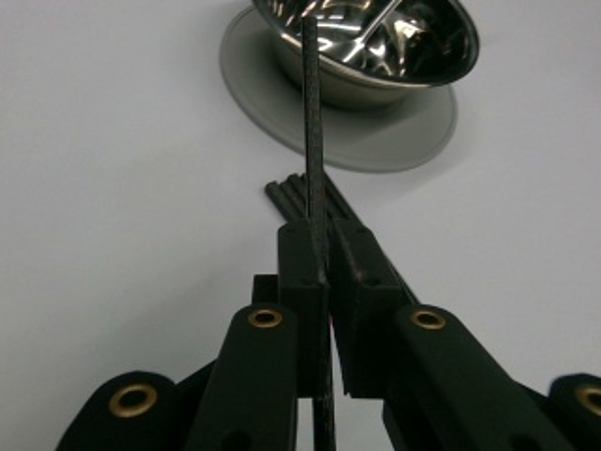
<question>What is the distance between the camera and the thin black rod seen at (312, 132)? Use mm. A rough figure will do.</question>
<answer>118 millimetres</answer>
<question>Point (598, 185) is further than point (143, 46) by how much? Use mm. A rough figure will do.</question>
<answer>47 millimetres</answer>
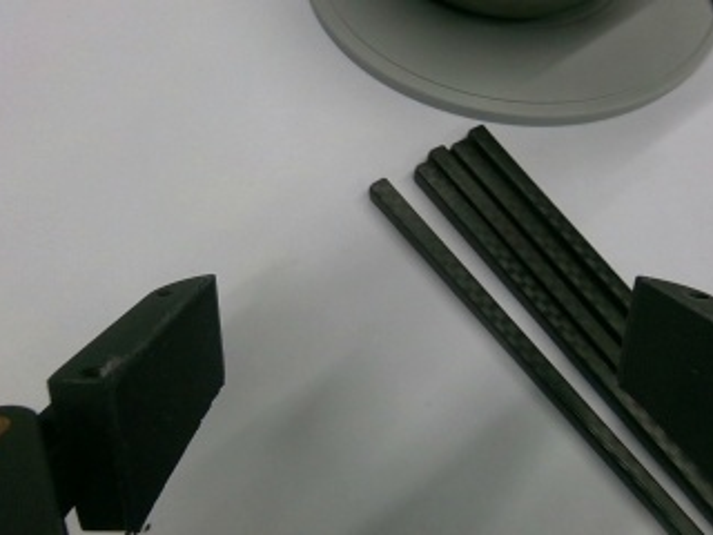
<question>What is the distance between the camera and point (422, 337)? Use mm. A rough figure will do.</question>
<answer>127 millimetres</answer>
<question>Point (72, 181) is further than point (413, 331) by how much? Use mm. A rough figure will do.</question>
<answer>23 millimetres</answer>
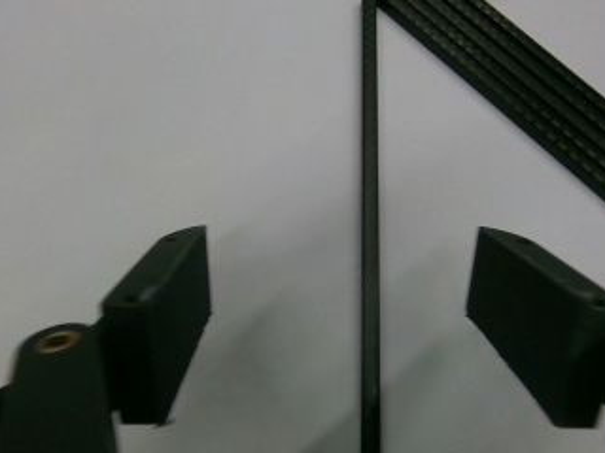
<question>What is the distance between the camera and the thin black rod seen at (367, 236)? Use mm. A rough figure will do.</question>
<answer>128 millimetres</answer>
